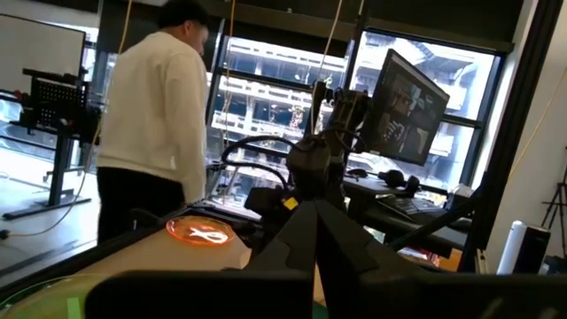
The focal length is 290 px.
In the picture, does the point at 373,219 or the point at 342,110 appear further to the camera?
the point at 373,219

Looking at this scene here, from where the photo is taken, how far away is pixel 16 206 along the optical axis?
2.35 meters

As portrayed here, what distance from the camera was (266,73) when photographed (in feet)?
10.66

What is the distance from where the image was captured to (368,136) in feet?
3.25

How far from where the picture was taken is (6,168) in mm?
3049

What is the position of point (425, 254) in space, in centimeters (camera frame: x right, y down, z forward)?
(44.1, 29.2, 90.2)

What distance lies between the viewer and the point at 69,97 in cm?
199.0

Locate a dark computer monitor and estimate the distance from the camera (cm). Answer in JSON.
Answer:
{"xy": [409, 109], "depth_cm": 113.5}

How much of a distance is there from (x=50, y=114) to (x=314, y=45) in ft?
8.16

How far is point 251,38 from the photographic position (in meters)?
3.22

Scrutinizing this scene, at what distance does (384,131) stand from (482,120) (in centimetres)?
280.2

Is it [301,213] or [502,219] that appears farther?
[502,219]

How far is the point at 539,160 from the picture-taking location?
2812 millimetres

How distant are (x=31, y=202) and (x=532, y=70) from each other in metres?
3.35

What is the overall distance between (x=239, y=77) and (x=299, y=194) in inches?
121.18

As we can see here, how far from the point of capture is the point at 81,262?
1.438ft

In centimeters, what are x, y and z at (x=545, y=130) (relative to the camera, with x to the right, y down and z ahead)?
(252.9, -30.9, 276.9)

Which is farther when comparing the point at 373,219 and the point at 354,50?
the point at 354,50
